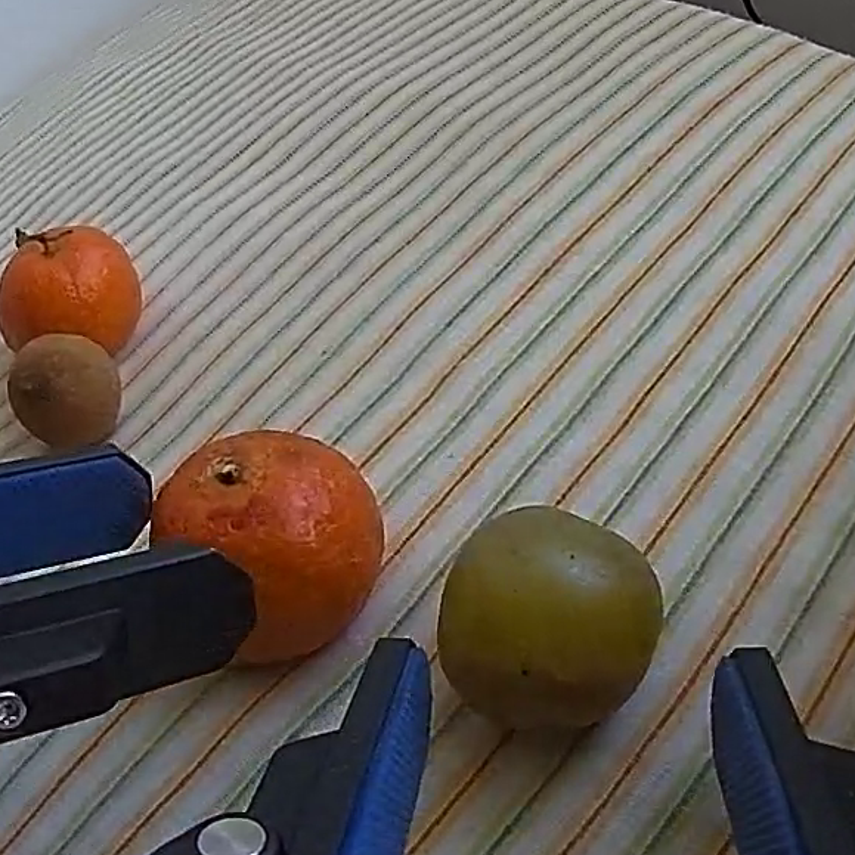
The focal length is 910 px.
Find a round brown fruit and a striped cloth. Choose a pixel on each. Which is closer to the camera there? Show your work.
Round brown fruit: at (551, 610), depth ~ 11.8 cm
Striped cloth: at (632, 263), depth ~ 19.5 cm
Depths: 11.8 < 19.5
Closer to the camera: round brown fruit
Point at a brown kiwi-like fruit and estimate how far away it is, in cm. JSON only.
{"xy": [58, 383], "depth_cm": 17.0}
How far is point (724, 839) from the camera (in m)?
0.119
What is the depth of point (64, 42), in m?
0.330
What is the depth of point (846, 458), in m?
0.157
